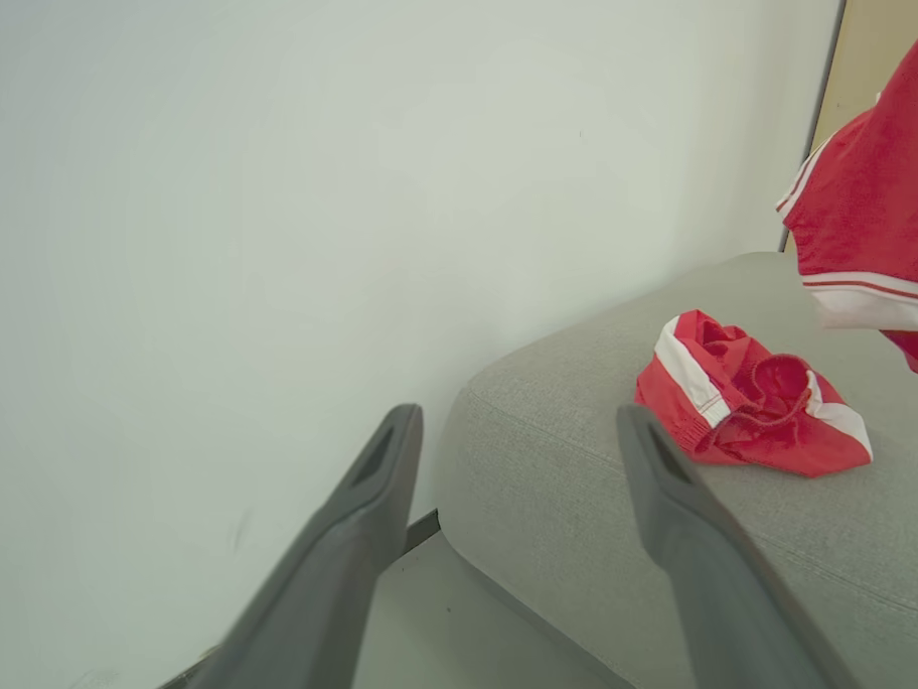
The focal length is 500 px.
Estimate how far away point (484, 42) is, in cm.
55.6
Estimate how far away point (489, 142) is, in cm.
61.2
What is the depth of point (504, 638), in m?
0.64
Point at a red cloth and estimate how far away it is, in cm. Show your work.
Position in the image: (744, 404)
Edge pixels: (650, 361), (860, 464)
Span in the image = √((860 - 650)² + (464 - 361)²) = 234 px
True span ≈ 18.9 cm
Distance = focal length × true span / span in the image = 500 × 18.9 / 234 = 40.4 cm
